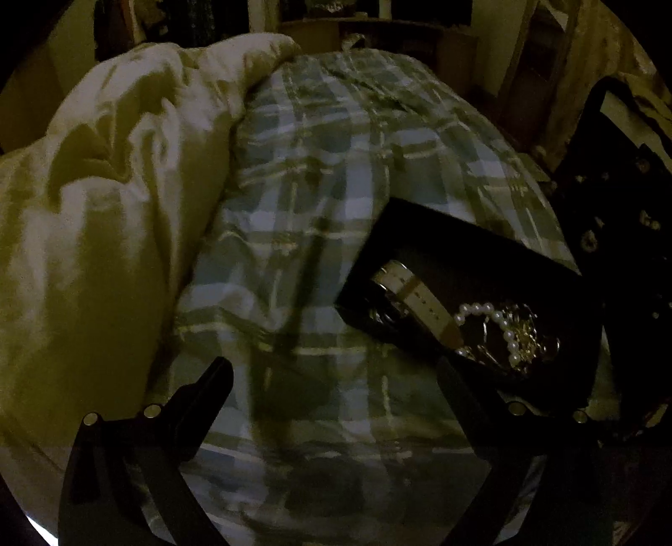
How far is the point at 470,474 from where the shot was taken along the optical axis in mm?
113

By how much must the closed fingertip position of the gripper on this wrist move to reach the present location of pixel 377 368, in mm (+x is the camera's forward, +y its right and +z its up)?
(40, 30, -25)

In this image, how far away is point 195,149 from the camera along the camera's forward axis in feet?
0.64

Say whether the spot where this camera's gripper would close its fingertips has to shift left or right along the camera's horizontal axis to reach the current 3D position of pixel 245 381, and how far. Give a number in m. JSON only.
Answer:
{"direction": "left", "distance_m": 0.055}

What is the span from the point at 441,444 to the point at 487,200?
0.610 feet

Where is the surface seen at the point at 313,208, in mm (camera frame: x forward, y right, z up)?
(207, -18, 61)

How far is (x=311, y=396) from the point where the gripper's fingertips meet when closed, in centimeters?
6.0

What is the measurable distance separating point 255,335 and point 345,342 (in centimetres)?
6.4

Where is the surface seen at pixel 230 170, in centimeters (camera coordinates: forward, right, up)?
(27.0, -12.5, 13.4)

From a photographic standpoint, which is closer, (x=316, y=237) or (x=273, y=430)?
(x=273, y=430)

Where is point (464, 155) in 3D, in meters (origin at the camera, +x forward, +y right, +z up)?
(0.221, 0.135, 0.133)

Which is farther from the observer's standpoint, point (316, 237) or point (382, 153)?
point (382, 153)

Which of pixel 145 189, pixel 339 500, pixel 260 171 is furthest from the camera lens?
pixel 260 171

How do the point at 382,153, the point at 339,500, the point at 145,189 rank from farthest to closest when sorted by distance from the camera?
the point at 382,153 > the point at 145,189 > the point at 339,500

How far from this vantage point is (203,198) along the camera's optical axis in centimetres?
21.0

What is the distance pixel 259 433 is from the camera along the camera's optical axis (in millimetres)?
139

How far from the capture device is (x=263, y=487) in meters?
0.13

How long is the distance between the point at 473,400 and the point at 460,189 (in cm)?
18.2

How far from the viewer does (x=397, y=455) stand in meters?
0.14

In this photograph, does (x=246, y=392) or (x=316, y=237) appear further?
(x=316, y=237)

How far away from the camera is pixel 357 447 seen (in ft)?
0.48

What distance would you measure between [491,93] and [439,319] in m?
1.99

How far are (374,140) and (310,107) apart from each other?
14.9cm

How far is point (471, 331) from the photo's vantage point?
0.16 metres

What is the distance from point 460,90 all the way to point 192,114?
165.5cm

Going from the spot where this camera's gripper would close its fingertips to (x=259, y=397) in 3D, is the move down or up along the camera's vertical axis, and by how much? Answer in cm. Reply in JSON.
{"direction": "down", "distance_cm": 4.0}

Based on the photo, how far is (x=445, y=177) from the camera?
202 mm
